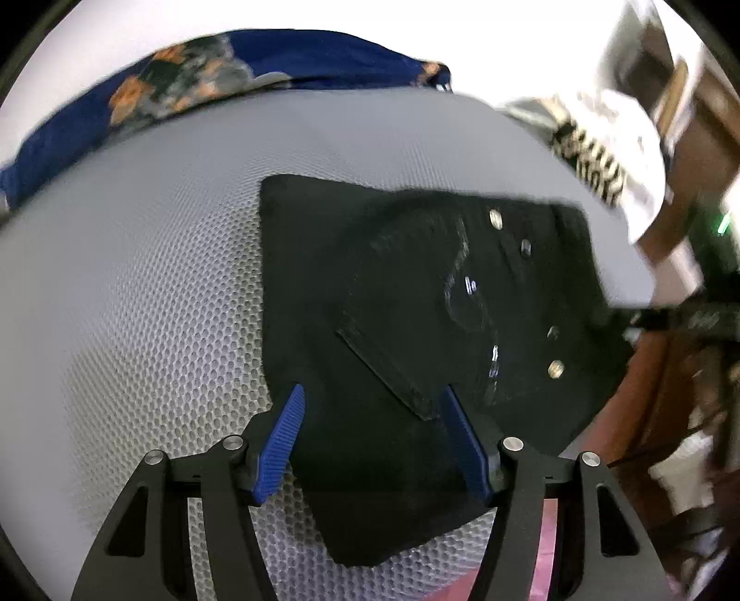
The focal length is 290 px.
nearer the camera, pixel column 418, row 404 or pixel column 423, row 264	pixel column 418, row 404
pixel column 595, row 234 depth value	31.2 cm
pixel column 517, row 378 distance to camera	14.1 cm
distance between pixel column 193, row 379 and pixel column 423, row 264	14.2 cm
pixel column 193, row 379 z-depth	13.3 cm
depth of pixel column 419, row 416	12.3 cm
